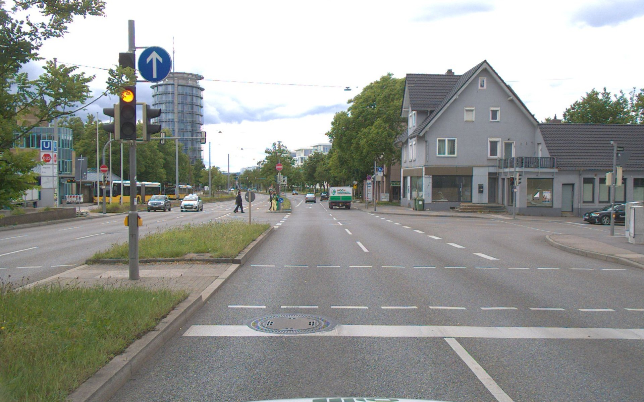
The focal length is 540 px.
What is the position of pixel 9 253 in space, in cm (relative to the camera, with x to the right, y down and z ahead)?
(-844, 142, 1439)

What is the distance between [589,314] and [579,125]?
4230cm

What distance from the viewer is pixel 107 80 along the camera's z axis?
16.5 feet

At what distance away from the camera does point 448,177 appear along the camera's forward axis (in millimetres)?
52563

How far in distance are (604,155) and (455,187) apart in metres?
11.7

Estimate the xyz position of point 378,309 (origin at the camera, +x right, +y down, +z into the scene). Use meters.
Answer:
(0.70, 1.44, 7.32)

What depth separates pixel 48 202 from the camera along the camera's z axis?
115 feet

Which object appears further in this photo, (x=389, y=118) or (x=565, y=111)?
(x=389, y=118)

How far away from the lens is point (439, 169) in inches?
1791

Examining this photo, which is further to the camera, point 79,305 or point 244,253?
point 244,253

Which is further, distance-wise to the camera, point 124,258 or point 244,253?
point 244,253

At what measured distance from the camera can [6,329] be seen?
4546mm

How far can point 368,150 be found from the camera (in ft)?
200

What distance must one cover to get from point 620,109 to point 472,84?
16105mm

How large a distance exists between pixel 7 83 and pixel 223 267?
19.9 feet

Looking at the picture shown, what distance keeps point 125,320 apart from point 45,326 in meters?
0.79

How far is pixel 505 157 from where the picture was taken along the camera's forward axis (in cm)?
4589

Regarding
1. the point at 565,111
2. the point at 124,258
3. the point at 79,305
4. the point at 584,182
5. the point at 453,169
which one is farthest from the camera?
the point at 565,111

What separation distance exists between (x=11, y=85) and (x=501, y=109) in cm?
4454

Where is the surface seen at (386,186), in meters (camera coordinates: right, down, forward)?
(8.33, -1.51, 76.43)

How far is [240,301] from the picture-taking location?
7672mm

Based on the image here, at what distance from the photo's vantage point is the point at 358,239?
18.3 m

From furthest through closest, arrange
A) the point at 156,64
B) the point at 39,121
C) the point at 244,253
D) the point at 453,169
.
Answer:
the point at 453,169 > the point at 244,253 > the point at 156,64 > the point at 39,121
